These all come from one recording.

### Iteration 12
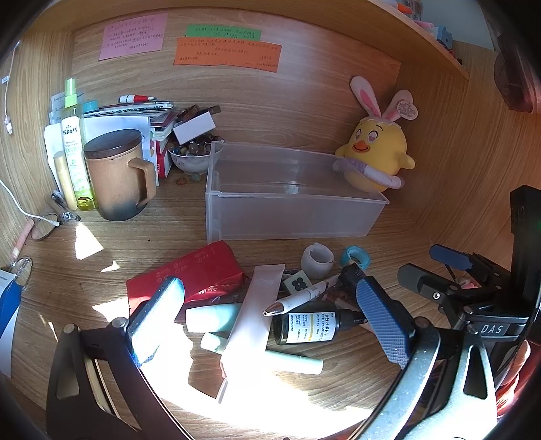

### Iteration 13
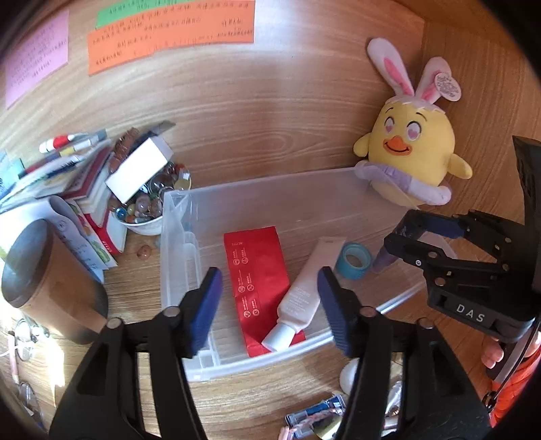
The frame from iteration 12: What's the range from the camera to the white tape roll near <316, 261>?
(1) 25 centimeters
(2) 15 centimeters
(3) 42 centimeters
1

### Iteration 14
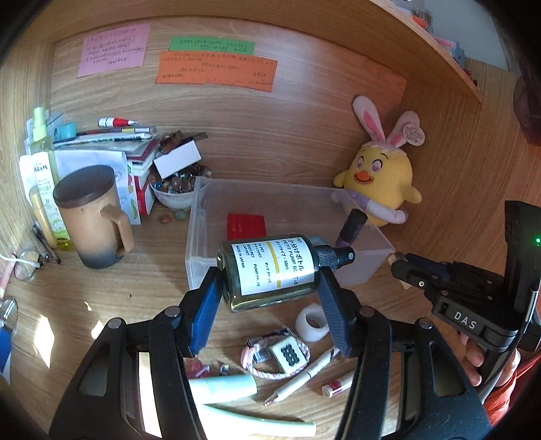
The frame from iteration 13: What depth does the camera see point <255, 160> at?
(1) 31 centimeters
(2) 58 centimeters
1

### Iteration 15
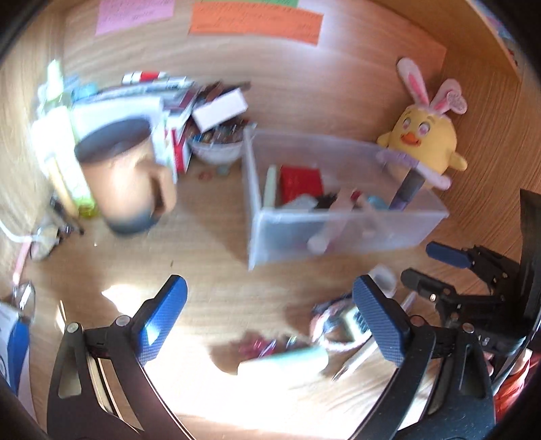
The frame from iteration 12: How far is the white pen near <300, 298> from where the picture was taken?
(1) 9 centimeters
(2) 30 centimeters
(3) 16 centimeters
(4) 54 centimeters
3
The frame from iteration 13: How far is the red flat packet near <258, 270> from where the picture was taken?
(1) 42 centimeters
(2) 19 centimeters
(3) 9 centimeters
2

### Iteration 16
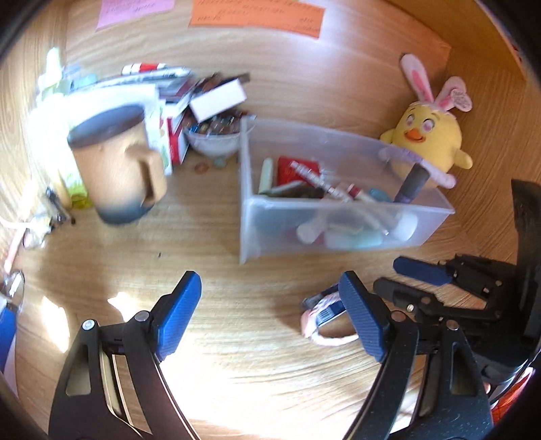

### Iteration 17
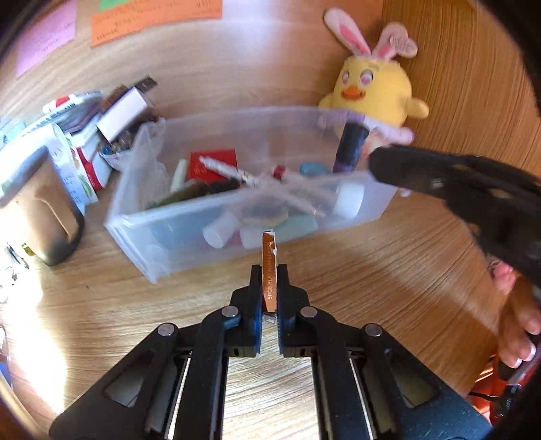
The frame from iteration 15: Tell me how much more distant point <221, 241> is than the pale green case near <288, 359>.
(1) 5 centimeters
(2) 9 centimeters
2
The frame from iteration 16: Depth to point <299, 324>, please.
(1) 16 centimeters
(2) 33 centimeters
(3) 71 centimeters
1
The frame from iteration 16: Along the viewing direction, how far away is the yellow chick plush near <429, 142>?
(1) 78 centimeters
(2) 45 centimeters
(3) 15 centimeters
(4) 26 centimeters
4
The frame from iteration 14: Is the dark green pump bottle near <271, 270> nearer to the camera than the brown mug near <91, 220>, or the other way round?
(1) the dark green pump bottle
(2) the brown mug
1
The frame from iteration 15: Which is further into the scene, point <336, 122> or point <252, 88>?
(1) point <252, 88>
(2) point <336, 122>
2
